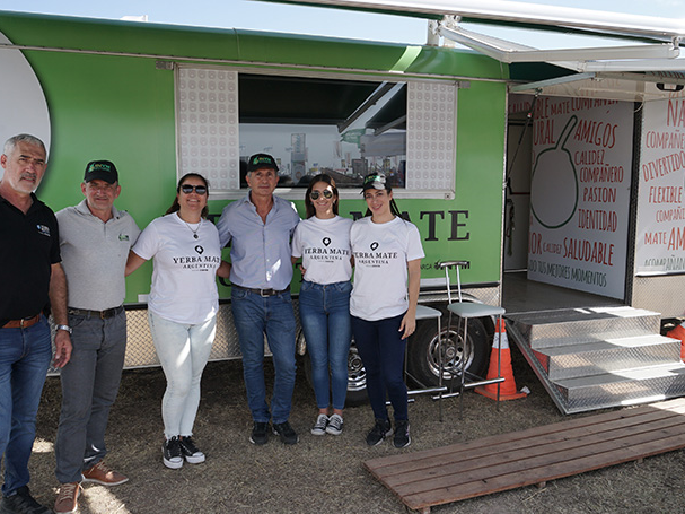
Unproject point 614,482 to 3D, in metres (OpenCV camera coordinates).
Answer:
(1.50, 1.25, 3.41)

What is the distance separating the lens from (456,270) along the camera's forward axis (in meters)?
4.61

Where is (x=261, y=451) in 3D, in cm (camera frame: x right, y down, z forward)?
(-50, 120, 377)

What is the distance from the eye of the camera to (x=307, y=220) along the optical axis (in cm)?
374

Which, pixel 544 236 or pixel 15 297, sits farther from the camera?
pixel 544 236

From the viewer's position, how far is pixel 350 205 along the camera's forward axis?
430cm

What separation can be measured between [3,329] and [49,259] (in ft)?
1.16

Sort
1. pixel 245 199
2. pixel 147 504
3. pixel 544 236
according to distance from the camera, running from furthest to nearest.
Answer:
1. pixel 544 236
2. pixel 245 199
3. pixel 147 504

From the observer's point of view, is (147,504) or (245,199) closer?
(147,504)

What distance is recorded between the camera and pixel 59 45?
3598mm

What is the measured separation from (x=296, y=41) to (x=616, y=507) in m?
3.36

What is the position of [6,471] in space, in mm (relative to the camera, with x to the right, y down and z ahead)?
(-1578, 1006, 2844)

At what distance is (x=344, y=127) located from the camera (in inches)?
168

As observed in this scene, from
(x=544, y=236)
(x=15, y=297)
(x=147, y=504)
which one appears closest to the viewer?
(x=15, y=297)

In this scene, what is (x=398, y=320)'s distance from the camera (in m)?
3.61

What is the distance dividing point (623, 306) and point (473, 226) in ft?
5.91

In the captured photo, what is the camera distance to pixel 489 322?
16.1 feet

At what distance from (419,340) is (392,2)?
2.39m

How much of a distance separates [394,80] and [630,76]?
1697mm

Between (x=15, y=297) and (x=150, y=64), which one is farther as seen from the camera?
(x=150, y=64)

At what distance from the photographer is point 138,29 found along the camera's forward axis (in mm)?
3755

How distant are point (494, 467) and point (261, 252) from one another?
181 centimetres

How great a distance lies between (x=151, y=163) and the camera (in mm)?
3834
